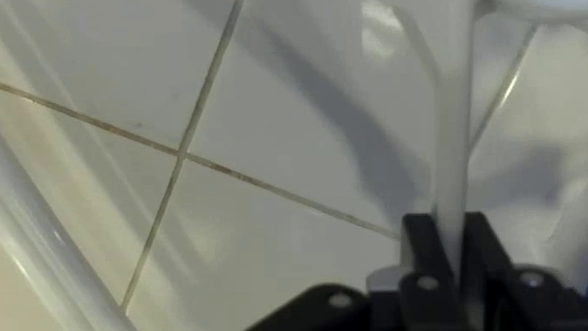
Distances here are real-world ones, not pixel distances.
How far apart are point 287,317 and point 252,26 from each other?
15.6 centimetres

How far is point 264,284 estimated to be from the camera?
282 mm

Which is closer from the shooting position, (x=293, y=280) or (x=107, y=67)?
(x=107, y=67)

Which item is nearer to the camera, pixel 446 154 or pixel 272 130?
pixel 446 154

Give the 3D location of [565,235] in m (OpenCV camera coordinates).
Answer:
(0.125, 0.032, 0.279)

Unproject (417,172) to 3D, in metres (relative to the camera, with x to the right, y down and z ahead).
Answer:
(0.054, 0.003, 0.268)

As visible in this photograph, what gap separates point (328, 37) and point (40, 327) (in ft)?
0.591

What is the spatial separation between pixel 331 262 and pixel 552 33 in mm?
135

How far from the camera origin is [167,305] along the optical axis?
284 millimetres

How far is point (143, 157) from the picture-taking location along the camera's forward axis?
262 mm

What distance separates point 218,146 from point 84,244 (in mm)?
72

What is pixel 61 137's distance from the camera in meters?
0.259

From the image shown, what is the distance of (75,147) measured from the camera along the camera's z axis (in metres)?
0.260

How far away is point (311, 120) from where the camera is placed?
259 mm

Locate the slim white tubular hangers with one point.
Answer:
(456,99)

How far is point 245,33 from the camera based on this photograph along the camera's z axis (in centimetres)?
24.8

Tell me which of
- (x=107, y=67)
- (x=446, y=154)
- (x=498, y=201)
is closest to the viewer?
(x=446, y=154)

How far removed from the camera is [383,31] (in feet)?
0.815
